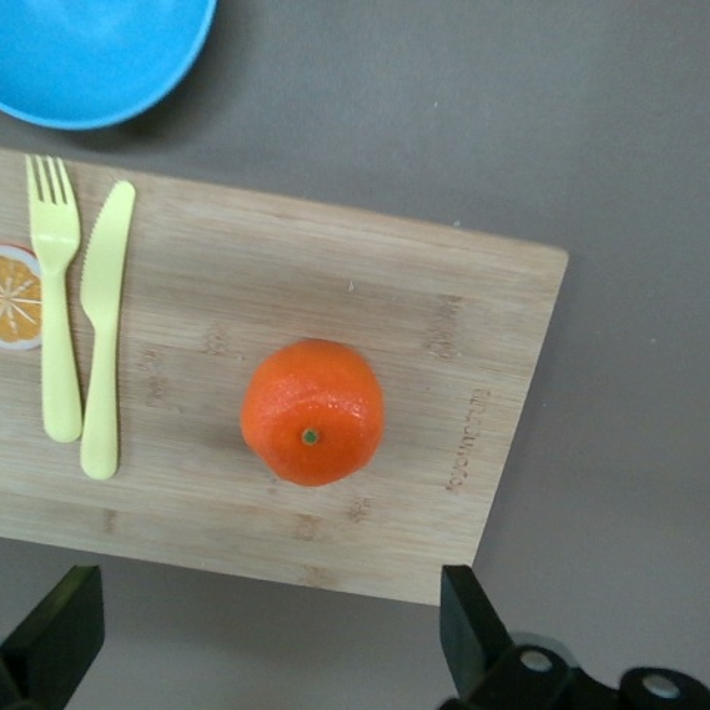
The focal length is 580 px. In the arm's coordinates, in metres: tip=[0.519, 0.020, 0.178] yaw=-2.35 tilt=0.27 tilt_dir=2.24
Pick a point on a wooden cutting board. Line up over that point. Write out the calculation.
Wooden cutting board: at (237, 274)
Spot straight below the gripper: (295, 408)
Offset right in the picture ~ -0.033 m
Offset up in the picture ~ 0.053 m
Picture right, in the arm's axes = (cos(yaw), sin(yaw)) = (cos(-2.35), sin(-2.35)) = (-0.703, -0.711)
Picture up, in the arm's axes = (-sin(yaw), cos(yaw)) = (0.711, -0.703)
Move = offset right * picture right + offset up * picture up = -0.033 * (-0.703, -0.711) + 0.053 * (0.711, -0.703) = (0.061, -0.014) m
New position = tip + move = (0.519, 0.020) + (0.061, -0.014) = (0.580, 0.006) m
Distance to move = sqrt(0.061**2 + (-0.014)**2) = 0.063 m
Lined up to begin with (within 0.02 m)? 0.063 >= 0.02, so no
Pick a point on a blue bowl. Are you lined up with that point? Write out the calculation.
Blue bowl: at (76, 65)
Spot straight below the gripper: (295, 408)
Offset right in the picture ~ -0.105 m
Offset up in the picture ~ 0.158 m
Picture right, in the arm's axes = (cos(yaw), sin(yaw)) = (cos(-2.35), sin(-2.35)) = (-0.703, -0.711)
Picture up, in the arm's axes = (-sin(yaw), cos(yaw)) = (0.711, -0.703)
Move = offset right * picture right + offset up * picture up = -0.105 * (-0.703, -0.711) + 0.158 * (0.711, -0.703) = (0.186, -0.036) m
New position = tip + move = (0.519, 0.020) + (0.186, -0.036) = (0.705, -0.016) m
Distance to move = sqrt(0.186**2 + (-0.036)**2) = 0.189 m
Lined up (within 0.02 m)? 0.189 >= 0.02, so no
